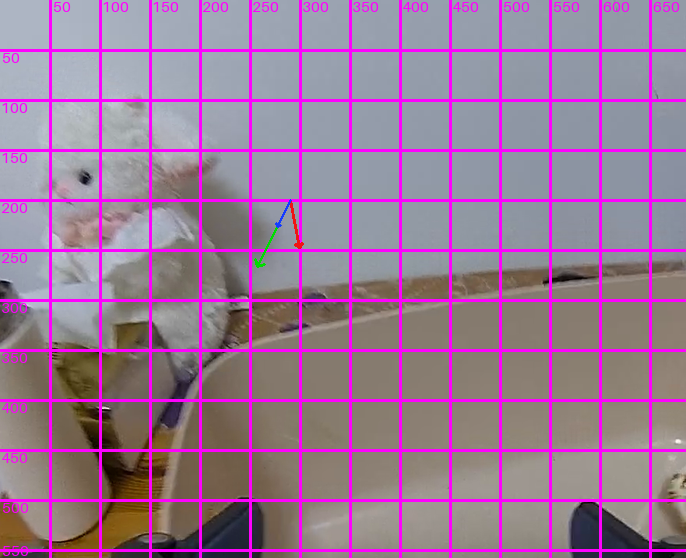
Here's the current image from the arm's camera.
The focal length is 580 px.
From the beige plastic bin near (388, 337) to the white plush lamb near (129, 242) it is 23.0 centimeters.
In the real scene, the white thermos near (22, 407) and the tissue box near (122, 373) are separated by 10.0 centimeters, point to point.
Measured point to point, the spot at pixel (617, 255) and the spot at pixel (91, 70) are 55.0 centimeters apart.
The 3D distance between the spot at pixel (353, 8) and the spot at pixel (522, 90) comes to 16.6 centimeters.
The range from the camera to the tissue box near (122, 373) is 37.2 centimeters.
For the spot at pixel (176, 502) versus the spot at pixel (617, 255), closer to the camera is the spot at pixel (176, 502).
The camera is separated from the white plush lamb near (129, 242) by 40.8 centimeters.
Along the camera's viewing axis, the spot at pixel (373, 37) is 47.1 centimeters out.
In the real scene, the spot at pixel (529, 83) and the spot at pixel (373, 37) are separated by 14.4 centimeters, point to point.
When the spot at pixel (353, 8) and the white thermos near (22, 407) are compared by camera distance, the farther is the spot at pixel (353, 8).
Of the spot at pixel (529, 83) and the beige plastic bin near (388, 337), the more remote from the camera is the spot at pixel (529, 83).
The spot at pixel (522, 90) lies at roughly 48.9 centimeters from the camera.
